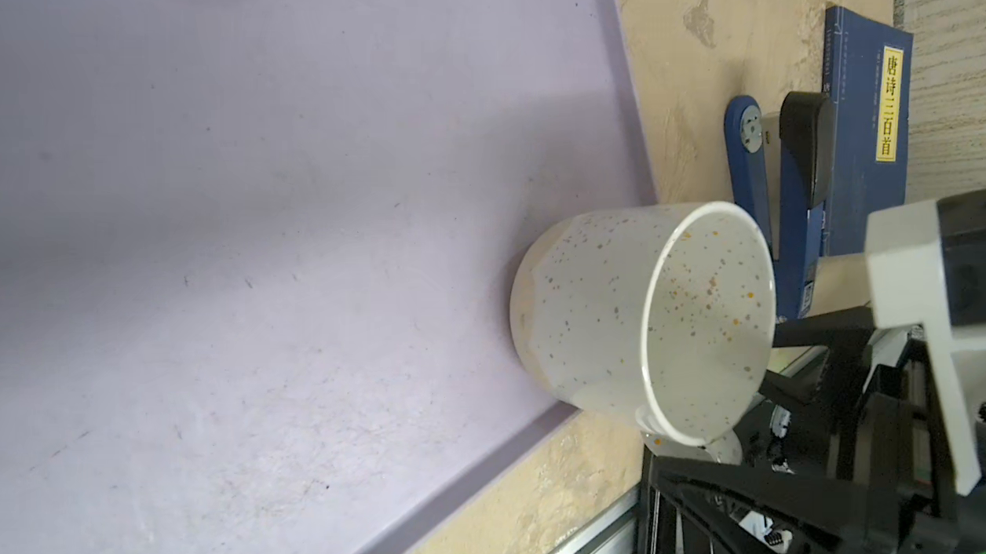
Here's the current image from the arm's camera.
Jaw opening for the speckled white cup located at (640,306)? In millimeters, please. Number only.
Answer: 83
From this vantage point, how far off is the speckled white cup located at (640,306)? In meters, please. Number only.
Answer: 0.185
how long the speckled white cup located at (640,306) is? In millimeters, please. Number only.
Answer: 119
